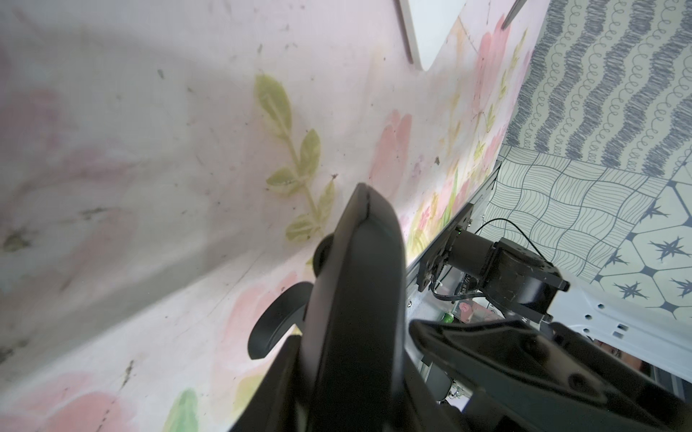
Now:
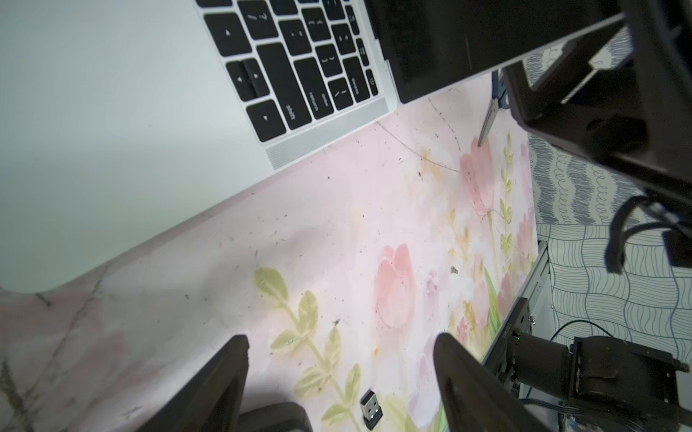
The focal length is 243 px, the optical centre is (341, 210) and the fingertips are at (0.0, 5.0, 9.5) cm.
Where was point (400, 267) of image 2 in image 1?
[400, 139]
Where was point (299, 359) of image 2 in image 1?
[294, 204]
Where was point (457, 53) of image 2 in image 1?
out of view
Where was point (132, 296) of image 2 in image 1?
[65, 33]
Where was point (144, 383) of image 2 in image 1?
[107, 181]
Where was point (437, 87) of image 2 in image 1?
out of view
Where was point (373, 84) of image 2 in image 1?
out of view
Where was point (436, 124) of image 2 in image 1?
out of view
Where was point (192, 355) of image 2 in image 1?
[173, 162]
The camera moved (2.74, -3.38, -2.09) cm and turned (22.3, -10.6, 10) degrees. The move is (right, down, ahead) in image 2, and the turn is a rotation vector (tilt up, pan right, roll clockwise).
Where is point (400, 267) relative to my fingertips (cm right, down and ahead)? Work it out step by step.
In image 1: (400, 139)
Lens distortion: small, but non-square pixels can throw off triangulation
Depth by eye ≈ 20.7 cm
Right of the camera ≈ 5.1 cm
Down from the camera ≈ 4.5 cm
From the fingertips = (right, down, depth) - fingertips = (5.1, 4.5, 20.7) - (0.0, 5.0, 9.5) = (5.1, -0.5, 11.2) cm
Between the fingers? no
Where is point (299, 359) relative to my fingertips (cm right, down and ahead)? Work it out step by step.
In image 1: (294, 204)
Lens distortion: small, but non-square pixels can throw off triangulation
Depth by eye ≈ 14.4 cm
Right of the camera ≈ -2.5 cm
Down from the camera ≈ 8.3 cm
From the fingertips = (right, down, depth) - fingertips = (-2.5, 8.3, 14.4) - (0.0, 5.0, 9.5) = (-2.5, 3.3, 4.9) cm
Between the fingers? no
